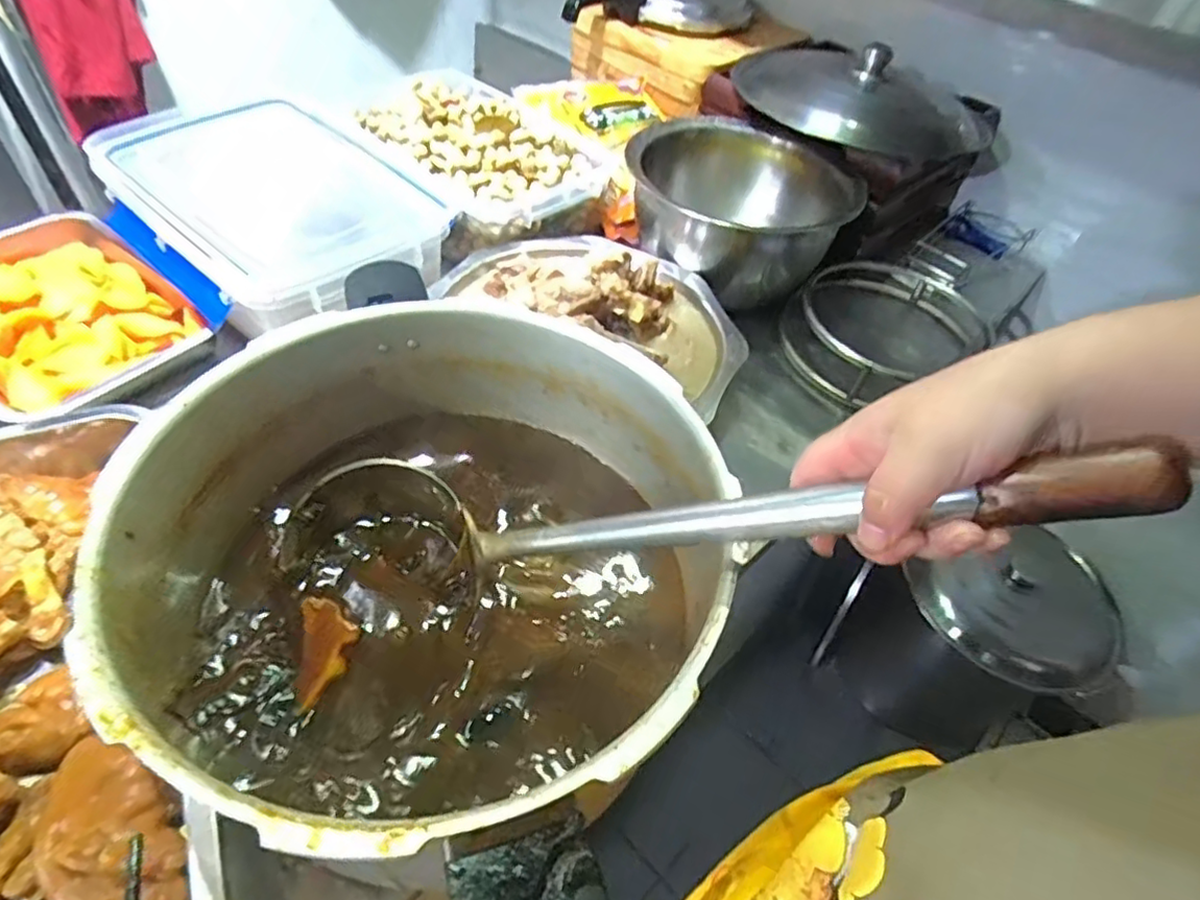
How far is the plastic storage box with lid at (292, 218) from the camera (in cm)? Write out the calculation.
Edge pixels: (132, 213), (455, 213)
Actual size: about 35.9 cm
Apparent size = 455 - 132 = 323 px
Focal length: about 650 px
Distance from the camera = focal length * actual size / apparent size = 650 * 35.9 / 323 = 72.2 cm
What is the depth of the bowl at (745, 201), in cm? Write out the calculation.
Edge pixels: (632, 136), (815, 270)
Actual size: about 28.7 cm
Apparent size = sqrt((815 - 632)^2 + (270 - 136)^2) = 227 px
Distance from the camera = focal length * actual size / apparent size = 650 * 28.7 / 227 = 82.2 cm
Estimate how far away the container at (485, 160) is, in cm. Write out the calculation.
Edge pixels: (372, 93), (576, 206)
Actual size: about 30.9 cm
Apparent size = sqrt((576 - 372)^2 + (206 - 93)^2) = 233 px
Distance from the camera = focal length * actual size / apparent size = 650 * 30.9 / 233 = 86.2 cm
